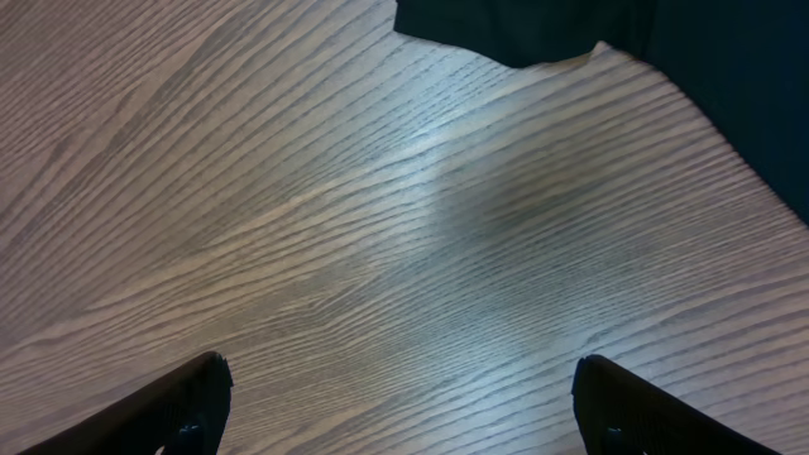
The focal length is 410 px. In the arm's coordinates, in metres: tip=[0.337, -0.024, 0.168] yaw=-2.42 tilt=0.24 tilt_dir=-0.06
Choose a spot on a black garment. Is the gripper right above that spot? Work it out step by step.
Black garment: pixel (726, 46)
Going straight down, the gripper lands at: (450, 211)
Error right in the image: about 0.138 m
Error up in the image: about 0.095 m
Image right, in the arm's axes = (cos(yaw), sin(yaw)) = (cos(-2.42), sin(-2.42)) = (-0.751, -0.661)
Image up, in the arm's axes = (-sin(yaw), cos(yaw)) = (0.661, -0.751)
Move = error right * image right + error up * image up = 0.138 * (-0.751, -0.661) + 0.095 * (0.661, -0.751) = (-0.041, -0.163) m
New position = tip + move = (0.337, -0.024) + (-0.041, -0.163) = (0.296, -0.187) m
Distance to move = sqrt((-0.041)^2 + (-0.163)^2) = 0.168 m
Lined up (within 0.02 m)? 0.168 >= 0.02, so no
